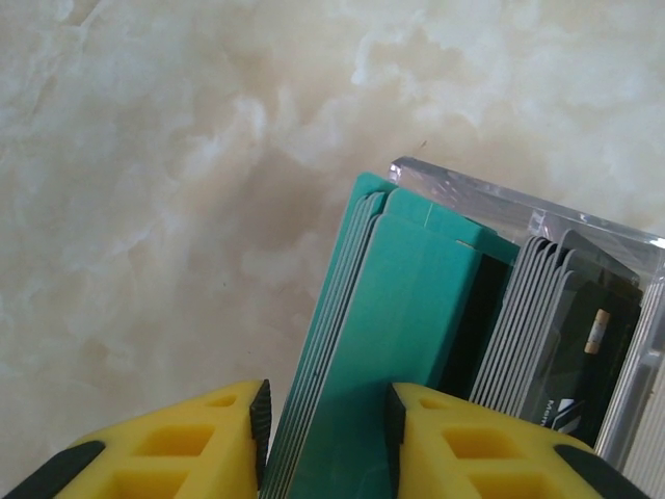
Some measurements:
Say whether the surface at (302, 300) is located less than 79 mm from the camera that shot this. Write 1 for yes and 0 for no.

0

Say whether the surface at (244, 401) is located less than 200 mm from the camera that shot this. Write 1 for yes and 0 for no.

1

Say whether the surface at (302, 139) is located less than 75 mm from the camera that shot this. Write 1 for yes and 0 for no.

0

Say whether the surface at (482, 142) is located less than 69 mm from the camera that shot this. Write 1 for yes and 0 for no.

0

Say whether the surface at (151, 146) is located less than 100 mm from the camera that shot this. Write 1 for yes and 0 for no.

0

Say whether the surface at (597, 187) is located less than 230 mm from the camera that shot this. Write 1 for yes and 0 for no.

1

